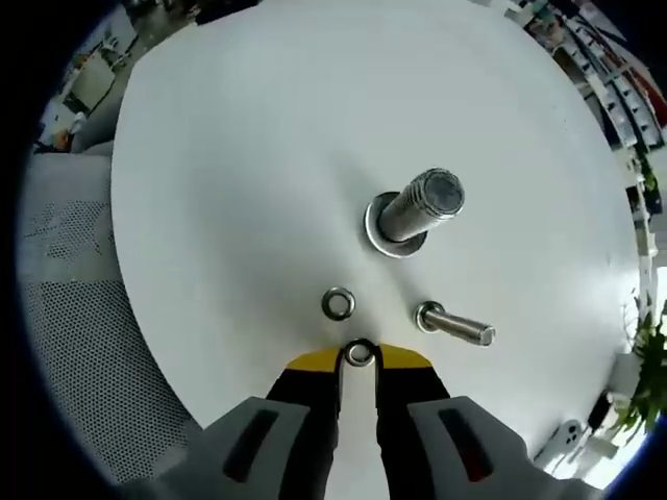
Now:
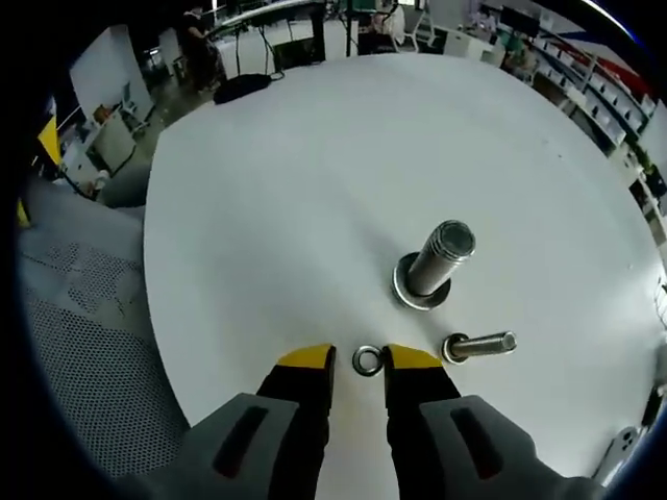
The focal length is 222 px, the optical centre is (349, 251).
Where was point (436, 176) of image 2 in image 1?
[430, 114]
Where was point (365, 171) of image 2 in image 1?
[351, 97]
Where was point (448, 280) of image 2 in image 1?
[425, 232]
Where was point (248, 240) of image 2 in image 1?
[214, 167]
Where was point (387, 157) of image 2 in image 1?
[378, 86]
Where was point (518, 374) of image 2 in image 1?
hidden
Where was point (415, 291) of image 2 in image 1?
[386, 234]
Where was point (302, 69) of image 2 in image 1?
out of view
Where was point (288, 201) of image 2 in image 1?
[260, 125]
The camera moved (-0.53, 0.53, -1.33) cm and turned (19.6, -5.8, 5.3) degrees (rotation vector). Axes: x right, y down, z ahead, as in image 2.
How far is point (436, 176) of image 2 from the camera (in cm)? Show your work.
In image 1: (430, 114)
Lens distortion: too large to triangulate
Depth ≈ 18.8 cm
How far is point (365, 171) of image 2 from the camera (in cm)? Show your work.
In image 1: (351, 97)
Lens distortion: too large to triangulate
Depth ≈ 18.9 cm
